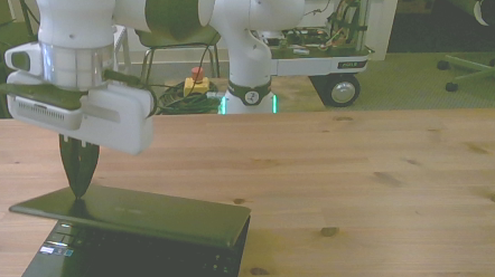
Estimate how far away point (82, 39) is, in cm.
47.4
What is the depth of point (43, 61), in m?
0.49
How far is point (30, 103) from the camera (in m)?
0.56
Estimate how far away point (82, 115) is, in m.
0.53
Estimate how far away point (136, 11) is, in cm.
51.3
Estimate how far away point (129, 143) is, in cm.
52.2
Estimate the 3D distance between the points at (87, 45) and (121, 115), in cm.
8.8
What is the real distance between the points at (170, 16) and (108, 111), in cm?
13.2
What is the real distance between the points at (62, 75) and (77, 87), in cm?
2.7
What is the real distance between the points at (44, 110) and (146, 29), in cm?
16.4
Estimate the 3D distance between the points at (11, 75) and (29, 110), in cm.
4.9
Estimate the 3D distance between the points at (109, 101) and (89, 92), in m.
0.03
